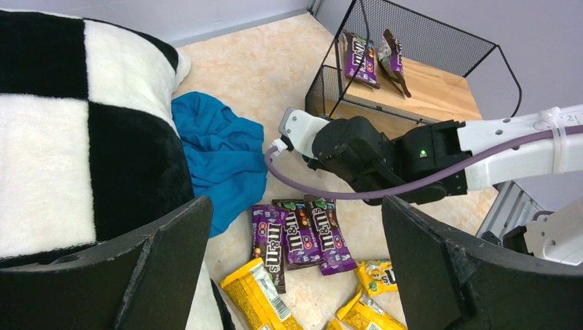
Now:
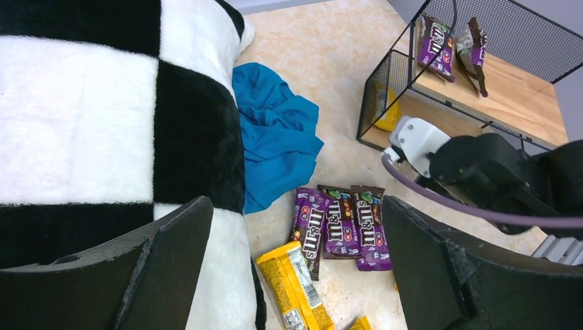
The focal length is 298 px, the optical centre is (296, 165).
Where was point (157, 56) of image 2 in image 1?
[86, 98]
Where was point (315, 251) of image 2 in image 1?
[278, 264]
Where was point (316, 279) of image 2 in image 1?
[283, 292]
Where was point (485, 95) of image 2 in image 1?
[409, 95]
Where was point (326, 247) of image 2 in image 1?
[288, 259]
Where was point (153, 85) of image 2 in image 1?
[85, 127]
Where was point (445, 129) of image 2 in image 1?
[384, 129]
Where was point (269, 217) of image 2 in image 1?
[229, 239]
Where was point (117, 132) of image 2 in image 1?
[50, 178]
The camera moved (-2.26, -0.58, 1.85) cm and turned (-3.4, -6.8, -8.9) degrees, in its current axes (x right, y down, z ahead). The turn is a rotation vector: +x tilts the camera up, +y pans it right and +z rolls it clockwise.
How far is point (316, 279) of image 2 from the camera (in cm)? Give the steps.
Match in image 1: (283, 292)
Lens distortion: small
Corrected for the turn = (283, 292) rotated by (3.4, 6.8, 8.9) degrees = (300, 271)
Shift in x = 300 - 316 = -16 px
Pixels from centre = 300 - 296 = 4 px
Depth = (focal length · move right - pixels from centre · move ahead) / shift = (298 · (-2.26) - 4 · 1.85) / (-16) = (-673.48 - 7.4) / (-16) = -680.88 / (-16) = 42.6 cm
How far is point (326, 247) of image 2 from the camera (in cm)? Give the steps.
Match in image 1: (288, 259)
Lens distortion: small
Corrected for the turn = (288, 259) rotated by (3.4, 6.8, 8.9) degrees = (310, 240)
Shift in x = 310 - 326 = -16 px
Pixels from centre = 310 - 296 = 14 px
Depth = (focal length · move right - pixels from centre · move ahead) / shift = (298 · (-2.26) - 14 · 1.85) / (-16) = (-673.48 - 25.9) / (-16) = -699.38 / (-16) = 43.7 cm
